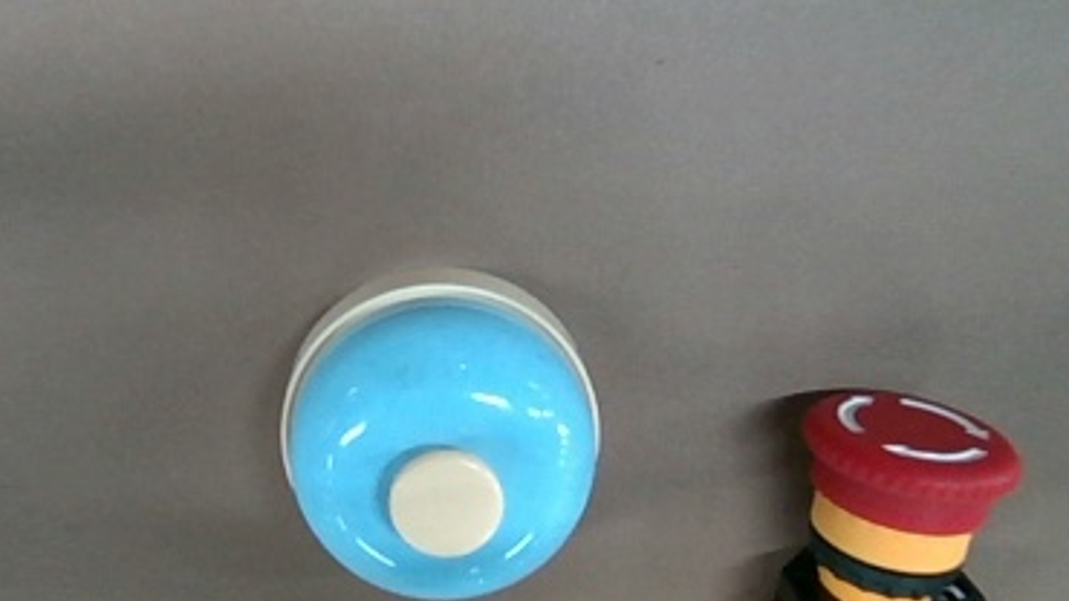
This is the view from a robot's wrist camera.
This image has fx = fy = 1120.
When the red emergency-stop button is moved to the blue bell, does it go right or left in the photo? Left.
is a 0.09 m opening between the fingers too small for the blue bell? Nope.
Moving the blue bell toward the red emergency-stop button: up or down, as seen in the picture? Down.
